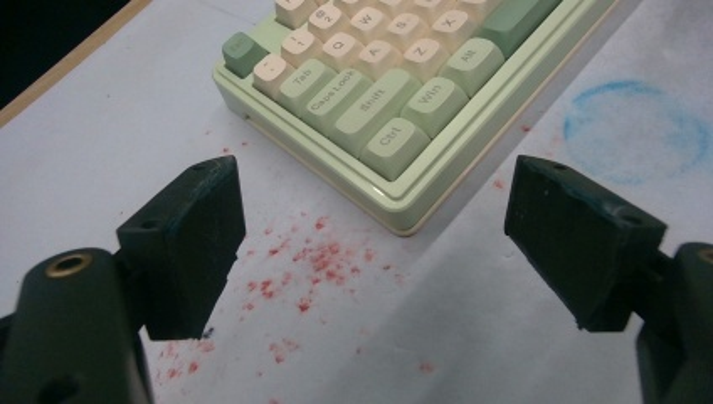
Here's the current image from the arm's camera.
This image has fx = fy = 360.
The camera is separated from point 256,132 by 205 millimeters.
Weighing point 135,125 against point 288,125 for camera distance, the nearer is point 288,125.
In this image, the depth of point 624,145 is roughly 137 millimeters.
